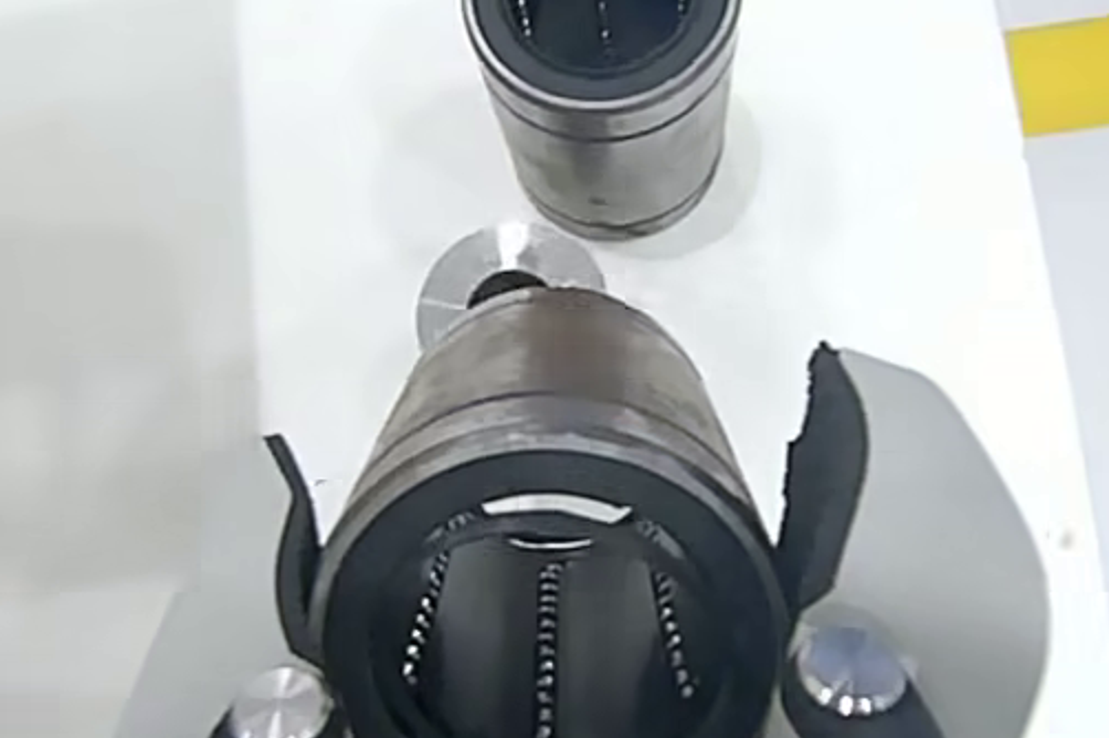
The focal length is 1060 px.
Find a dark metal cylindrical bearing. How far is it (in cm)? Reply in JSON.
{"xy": [599, 3], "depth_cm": 20.1}
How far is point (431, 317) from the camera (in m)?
0.204
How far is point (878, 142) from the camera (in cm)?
24.9
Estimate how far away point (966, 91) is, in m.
0.248
